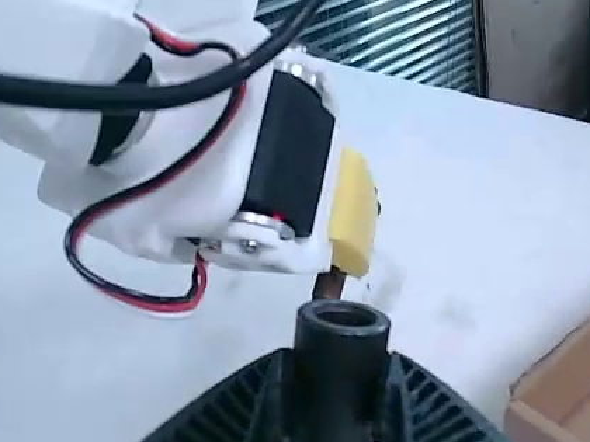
Which one is closer to the lens, the point at (40, 258) or the point at (555, 317), in this image?
A) the point at (555, 317) B) the point at (40, 258)
Answer:
A
Let me know the depth of the point at (587, 235).
A) 0.642m B) 0.316m
Answer:
B
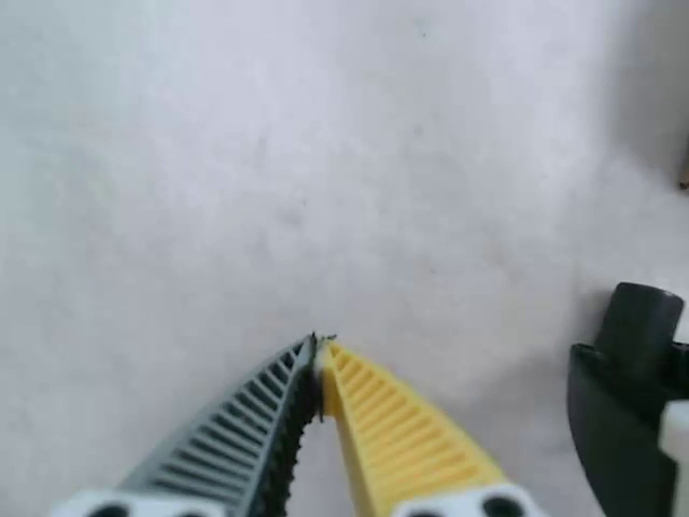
Let me know the depth of the point at (545, 72).
A) 0.261m B) 0.433m C) 0.158m D) 0.095m
Answer:
C
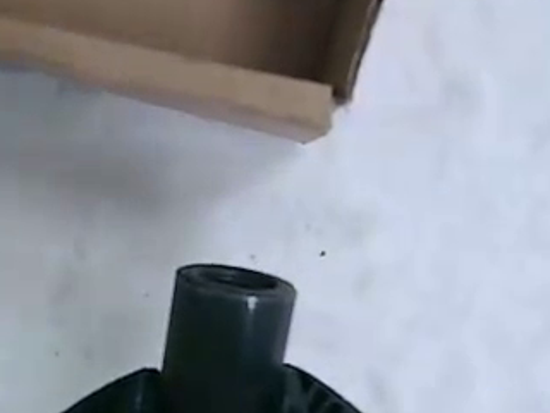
Let me know the depth of the point at (105, 302).
A) 0.153m B) 0.308m
Answer:
A
